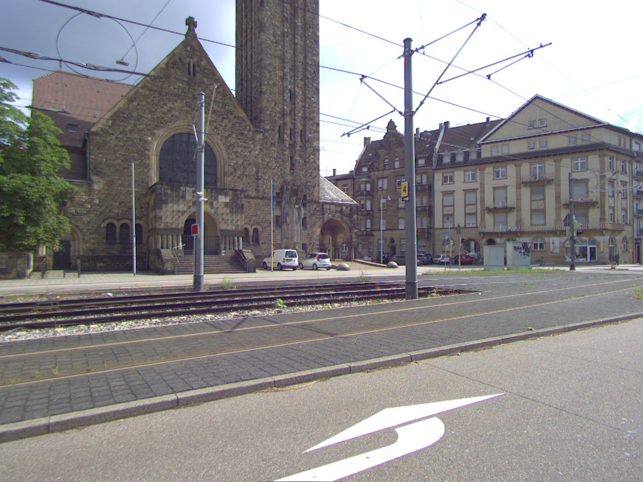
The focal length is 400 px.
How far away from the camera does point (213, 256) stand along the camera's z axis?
32004 millimetres

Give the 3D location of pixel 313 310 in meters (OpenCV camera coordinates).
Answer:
(-0.20, 1.48, 8.78)

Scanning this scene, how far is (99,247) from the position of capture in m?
31.0

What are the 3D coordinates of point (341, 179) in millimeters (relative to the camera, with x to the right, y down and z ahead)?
(3890, -11450, 77582)

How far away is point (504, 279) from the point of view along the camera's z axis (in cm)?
1782

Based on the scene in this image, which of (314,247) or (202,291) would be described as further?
(314,247)

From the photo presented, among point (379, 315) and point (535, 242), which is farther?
point (535, 242)

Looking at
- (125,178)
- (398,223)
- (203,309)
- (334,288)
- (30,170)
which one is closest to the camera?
(203,309)

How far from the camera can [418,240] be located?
69.8 metres

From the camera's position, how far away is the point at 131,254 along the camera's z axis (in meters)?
27.2

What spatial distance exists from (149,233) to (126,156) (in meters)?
6.43

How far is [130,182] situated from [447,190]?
53.0 m

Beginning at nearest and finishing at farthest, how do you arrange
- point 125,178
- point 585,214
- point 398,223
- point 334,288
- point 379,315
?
point 379,315 → point 334,288 → point 125,178 → point 585,214 → point 398,223

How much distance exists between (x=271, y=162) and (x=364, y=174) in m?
37.8

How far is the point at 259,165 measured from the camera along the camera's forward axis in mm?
39181

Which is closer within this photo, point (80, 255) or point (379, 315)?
point (379, 315)

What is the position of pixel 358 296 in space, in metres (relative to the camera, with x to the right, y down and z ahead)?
(1.16, 1.67, 12.48)

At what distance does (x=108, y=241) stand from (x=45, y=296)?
20081 mm

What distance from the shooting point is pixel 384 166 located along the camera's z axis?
72947mm

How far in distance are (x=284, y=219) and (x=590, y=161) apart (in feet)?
149

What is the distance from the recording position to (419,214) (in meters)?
69.6

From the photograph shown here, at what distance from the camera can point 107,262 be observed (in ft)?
103

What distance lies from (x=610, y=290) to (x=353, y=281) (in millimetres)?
9292
